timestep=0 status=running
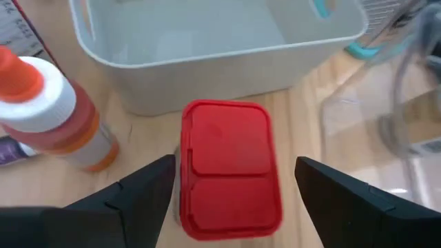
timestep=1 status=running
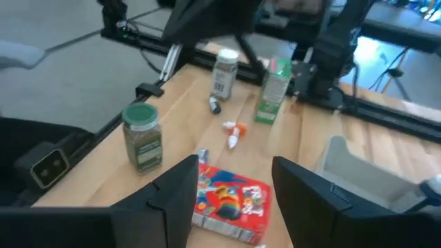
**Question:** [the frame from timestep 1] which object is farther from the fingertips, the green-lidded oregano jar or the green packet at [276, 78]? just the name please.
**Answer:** green packet

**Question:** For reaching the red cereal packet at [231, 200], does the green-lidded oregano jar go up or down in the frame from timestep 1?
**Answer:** down

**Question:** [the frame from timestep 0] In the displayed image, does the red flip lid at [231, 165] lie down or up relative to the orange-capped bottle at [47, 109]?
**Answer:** down

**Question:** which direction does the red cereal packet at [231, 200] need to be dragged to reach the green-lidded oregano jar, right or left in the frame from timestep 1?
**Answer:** left

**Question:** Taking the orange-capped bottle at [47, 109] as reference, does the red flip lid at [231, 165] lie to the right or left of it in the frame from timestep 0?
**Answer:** right

